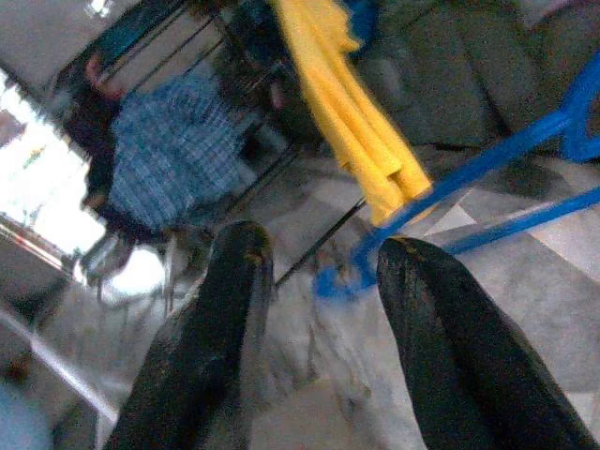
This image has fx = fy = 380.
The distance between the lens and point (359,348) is 91 centimetres.
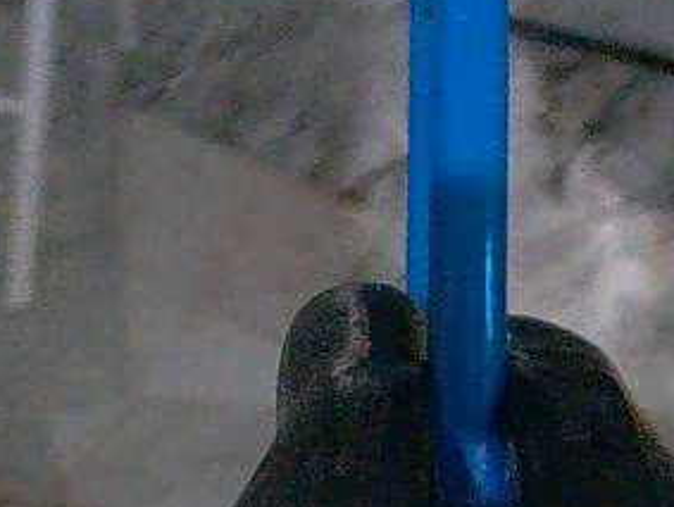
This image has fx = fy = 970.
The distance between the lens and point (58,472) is 76 centimetres.
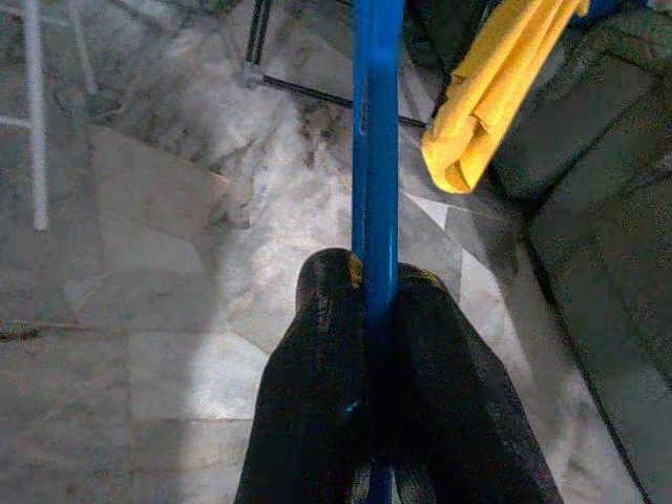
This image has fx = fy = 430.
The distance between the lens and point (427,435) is 6 centimetres.
